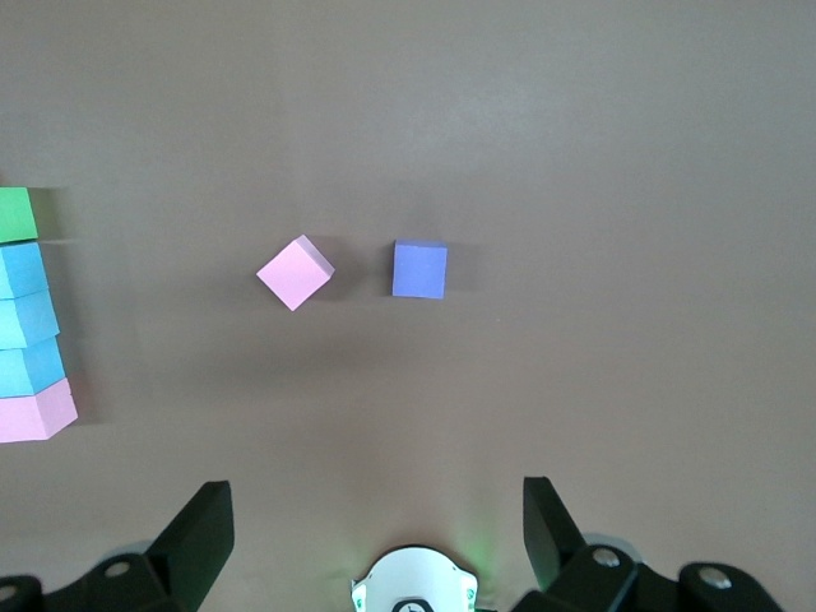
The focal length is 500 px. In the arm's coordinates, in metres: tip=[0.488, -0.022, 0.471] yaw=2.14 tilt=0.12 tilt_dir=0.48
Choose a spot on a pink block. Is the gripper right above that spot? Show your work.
Pink block: pixel (298, 270)
Where the gripper would land: (401, 274)
Gap right in the image: about -0.117 m
Gap up in the image: about 0.007 m
Image right, in the arm's axes = (cos(yaw), sin(yaw)) = (cos(2.14), sin(2.14)) = (-0.539, 0.842)
Image up, in the arm's axes = (-sin(yaw), cos(yaw)) = (-0.842, -0.539)
Move = gap right * image right + gap up * image up = -0.117 * (-0.539, 0.842) + 0.007 * (-0.842, -0.539) = (0.057, -0.102) m
Goal = tip + move = (0.488, -0.022) + (0.057, -0.102) = (0.545, -0.124) m
Length of the move = sqrt(0.057^2 + (-0.102)^2) = 0.117 m
Lined up (within 0.02 m)? 0.117 >= 0.02, so no
